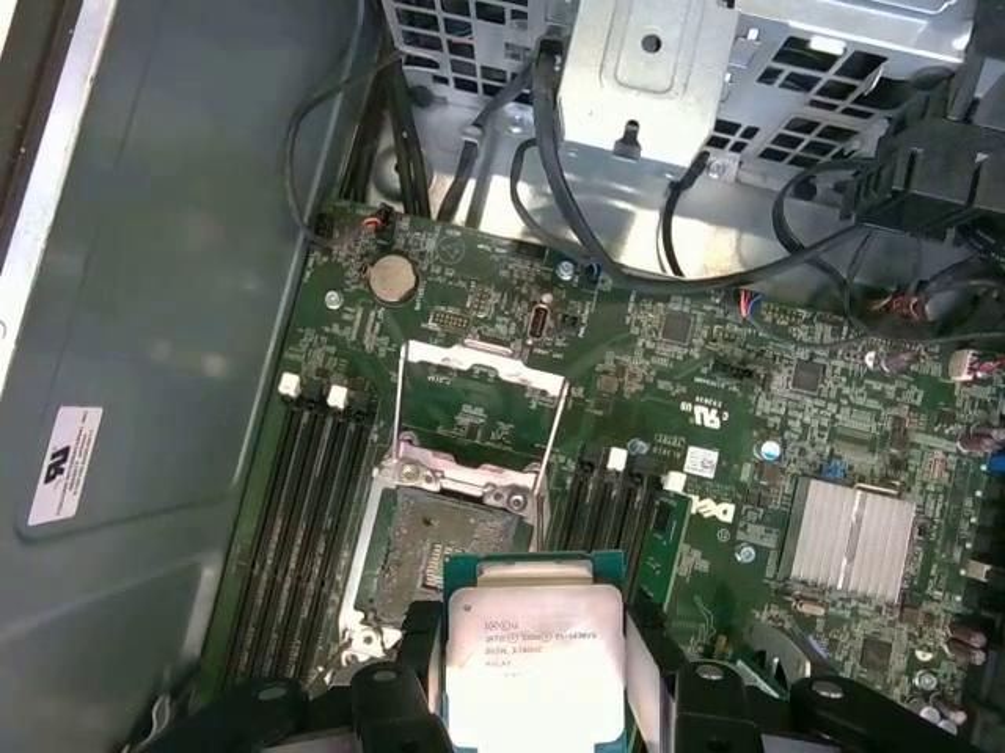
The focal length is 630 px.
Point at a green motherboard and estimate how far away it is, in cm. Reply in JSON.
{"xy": [707, 435], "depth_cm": 26.2}
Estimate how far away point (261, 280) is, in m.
0.240
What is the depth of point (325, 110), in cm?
25.8
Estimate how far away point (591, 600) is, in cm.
15.2
